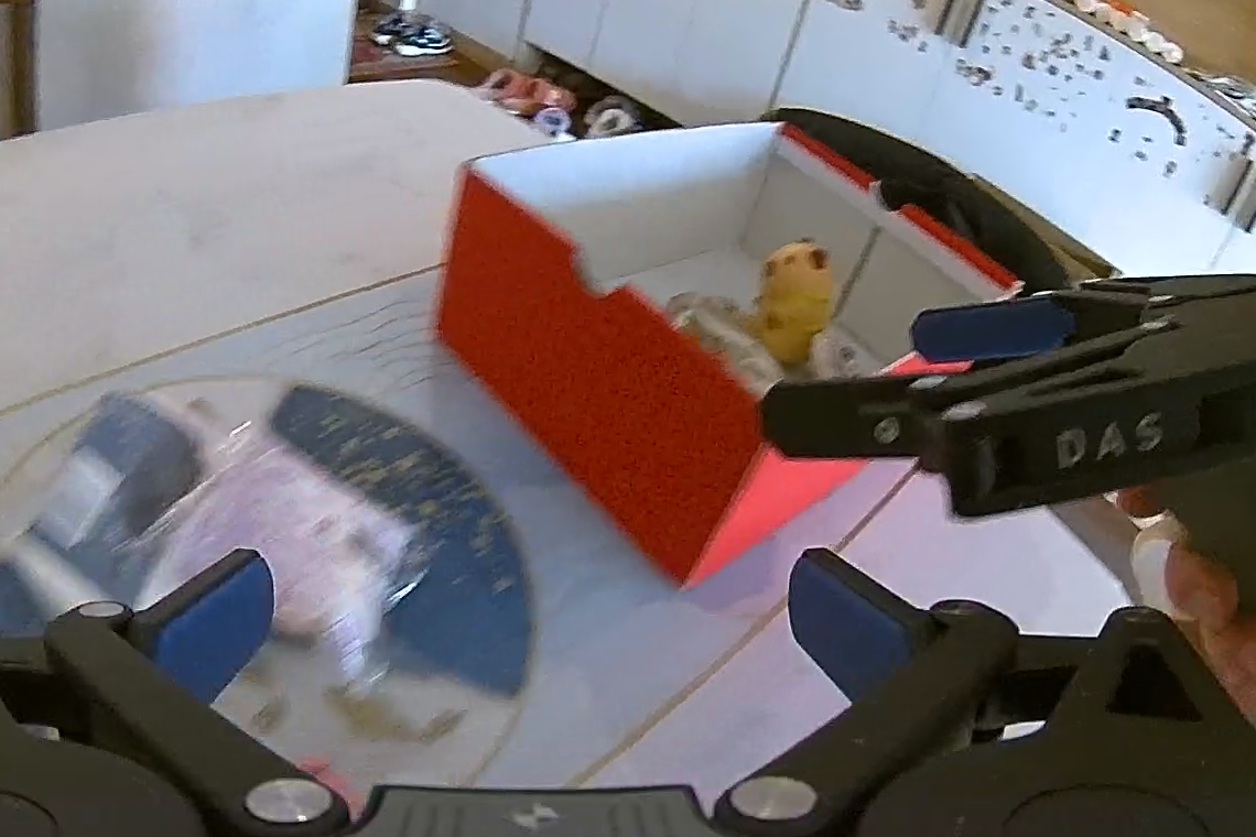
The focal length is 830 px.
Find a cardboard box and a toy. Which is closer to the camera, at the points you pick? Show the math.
Cardboard box: pixel (569, 310), depth ~ 36.6 cm
Toy: pixel (794, 305), depth ~ 47.8 cm
Depths: 36.6 < 47.8
Closer: cardboard box
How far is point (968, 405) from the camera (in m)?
0.14
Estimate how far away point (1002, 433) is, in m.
0.12
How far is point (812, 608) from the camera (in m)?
0.12
